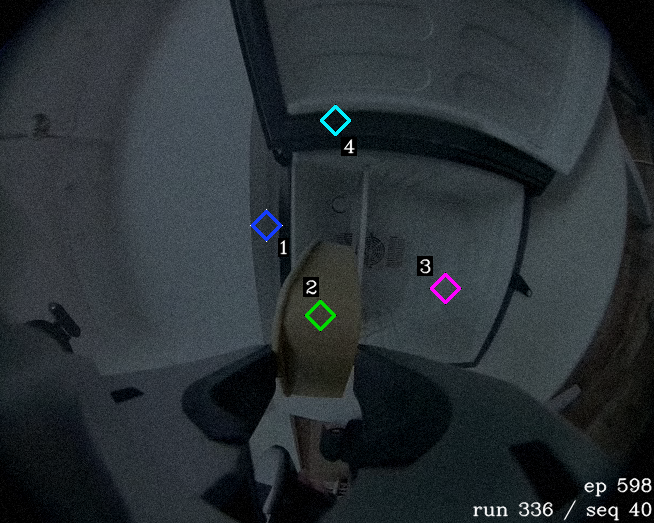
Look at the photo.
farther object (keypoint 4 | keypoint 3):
Keypoint 3
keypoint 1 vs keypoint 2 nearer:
Keypoint 2
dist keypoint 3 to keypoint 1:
674mm
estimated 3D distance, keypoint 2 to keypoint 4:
201mm
